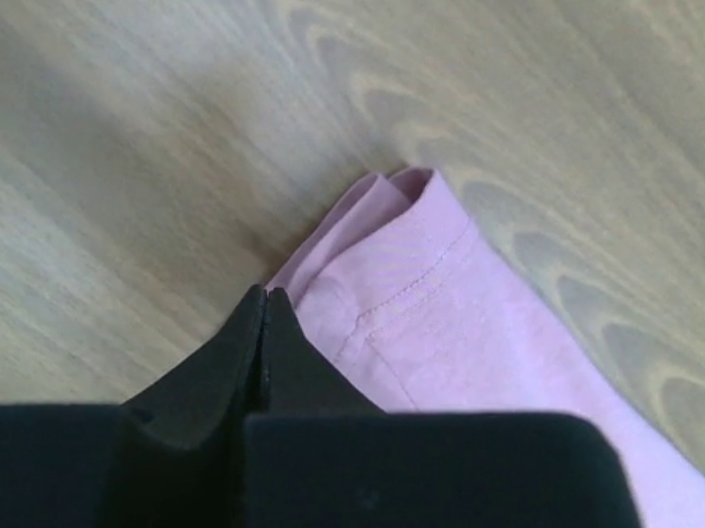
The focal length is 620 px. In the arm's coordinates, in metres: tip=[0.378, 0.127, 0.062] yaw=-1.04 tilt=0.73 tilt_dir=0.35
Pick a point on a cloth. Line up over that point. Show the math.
Cloth: at (402, 294)
Spot straight below the gripper: (246, 259)
Error right in the image ≈ 0.049 m
Error up in the image ≈ -0.013 m
Image right, in the arm's axes = (cos(yaw), sin(yaw)) = (cos(-1.04), sin(-1.04)) = (0.506, -0.862)
Image up, in the arm's axes = (-sin(yaw), cos(yaw)) = (0.862, 0.506)
Move = error right · image right + error up · image up = 0.049 · (0.506, -0.862) + (-0.013) · (0.862, 0.506) = (0.014, -0.049) m
Goal = tip + move = (0.378, 0.127) + (0.014, -0.049) = (0.392, 0.078) m
Length of the move = √(0.014² + (-0.049)²) = 0.051 m
Already lined up (within 0.02 m)? 0.051 ≥ 0.02, so no
